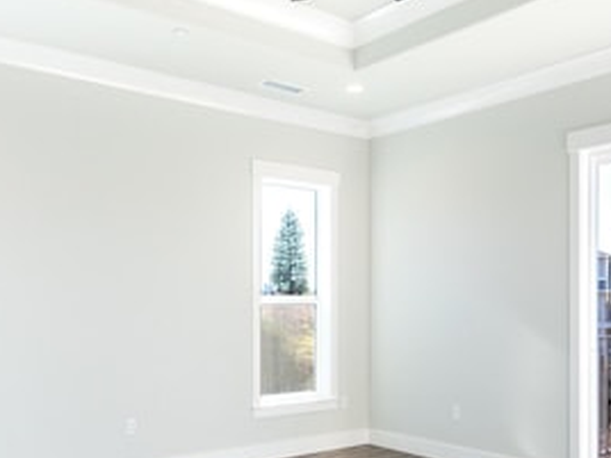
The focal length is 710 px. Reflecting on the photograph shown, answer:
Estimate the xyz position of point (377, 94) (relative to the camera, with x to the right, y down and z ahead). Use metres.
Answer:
(0.57, -1.02, 5.65)

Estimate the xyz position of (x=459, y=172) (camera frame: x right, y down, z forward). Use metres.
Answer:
(1.22, -0.43, 5.62)

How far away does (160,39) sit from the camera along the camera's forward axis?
4.69 meters

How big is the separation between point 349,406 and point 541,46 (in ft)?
11.0

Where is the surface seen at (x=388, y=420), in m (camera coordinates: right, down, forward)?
(0.73, 1.68, 6.07)

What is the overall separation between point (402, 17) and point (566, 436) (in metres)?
2.97

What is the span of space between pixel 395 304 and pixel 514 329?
51.0 inches

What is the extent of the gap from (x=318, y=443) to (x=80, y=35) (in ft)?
11.6

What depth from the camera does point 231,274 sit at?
18.5 ft

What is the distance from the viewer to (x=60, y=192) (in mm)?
4920

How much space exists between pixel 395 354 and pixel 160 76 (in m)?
2.89

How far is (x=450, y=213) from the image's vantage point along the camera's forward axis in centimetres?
567

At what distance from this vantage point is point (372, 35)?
496 cm

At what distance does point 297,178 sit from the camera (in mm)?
6052

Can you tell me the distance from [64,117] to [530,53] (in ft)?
10.0

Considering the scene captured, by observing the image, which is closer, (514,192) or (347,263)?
(514,192)

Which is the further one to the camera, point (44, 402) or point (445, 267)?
point (445, 267)

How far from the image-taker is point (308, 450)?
5842 millimetres

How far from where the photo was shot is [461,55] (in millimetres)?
4740

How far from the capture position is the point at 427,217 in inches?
231
